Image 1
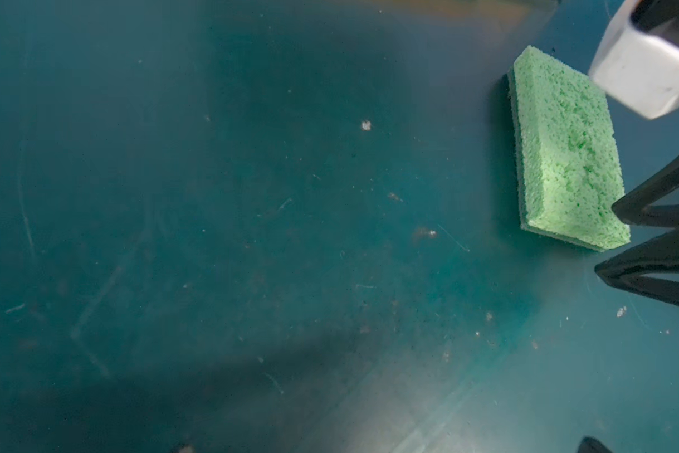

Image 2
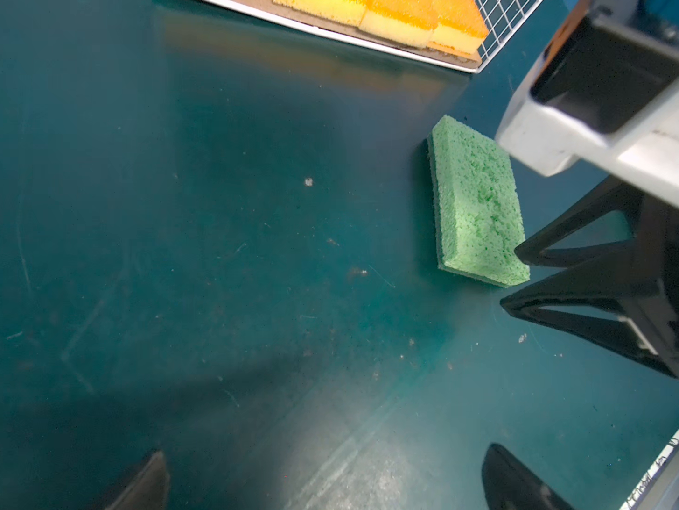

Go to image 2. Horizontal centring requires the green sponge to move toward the left.
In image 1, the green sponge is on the right.
